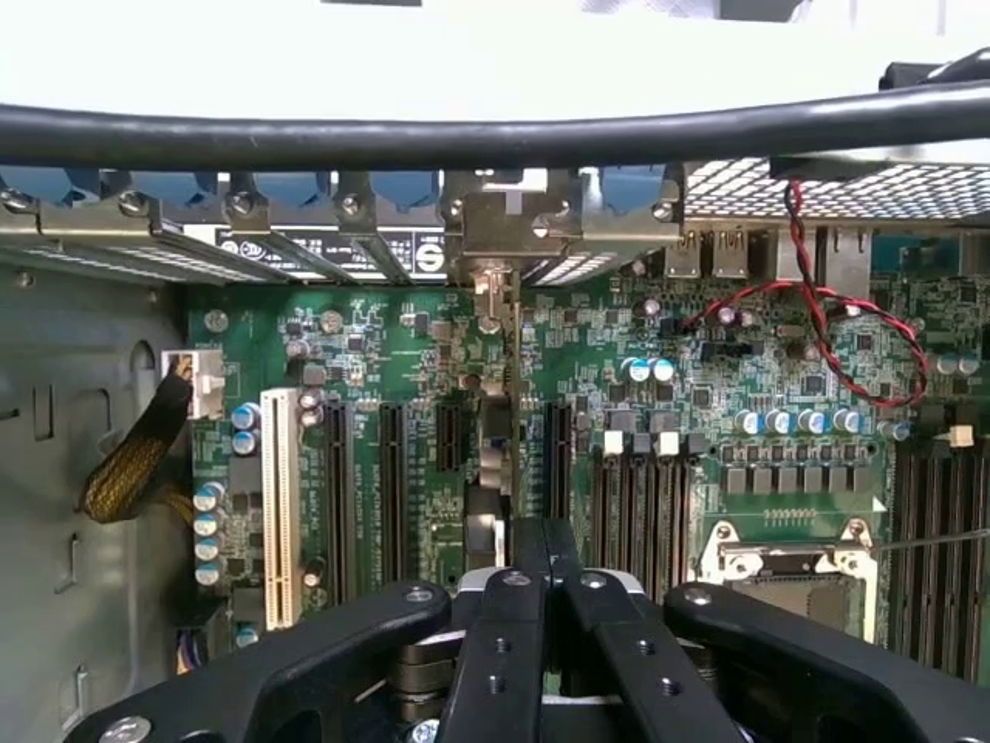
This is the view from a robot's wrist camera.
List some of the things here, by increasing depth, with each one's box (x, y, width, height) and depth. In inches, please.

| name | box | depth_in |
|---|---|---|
| white PCI slot | [260, 389, 42, 243] | 8.4 |
| blue silver capacitor | [192, 481, 32, 31] | 8.5 |
| blue silver capacitor | [193, 537, 27, 25] | 8.6 |
| blue silver capacitor | [192, 514, 26, 23] | 8.6 |
| blue silver capacitor | [230, 402, 31, 28] | 8.6 |
| blue silver capacitor | [232, 430, 26, 27] | 8.6 |
| blue silver capacitor | [195, 562, 26, 25] | 8.6 |
| black memory slot | [379, 402, 29, 182] | 8.7 |
| black memory slot | [323, 401, 33, 204] | 8.8 |
| green motherboard | [189, 276, 801, 379] | 8.8 |
| blue silver capacitor | [235, 625, 25, 24] | 8.8 |
| black memory slot | [436, 401, 30, 71] | 8.8 |
| black memory slot | [543, 402, 29, 117] | 8.9 |
| black memory slot | [614, 452, 31, 125] | 9.0 |
| black memory slot | [591, 447, 22, 120] | 9.1 |
| black memory slot | [889, 443, 34, 213] | 9.5 |
| black memory slot | [959, 443, 31, 240] | 9.7 |
| black memory slot | [936, 452, 35, 223] | 9.8 |
| black memory slot | [916, 457, 34, 210] | 9.8 |

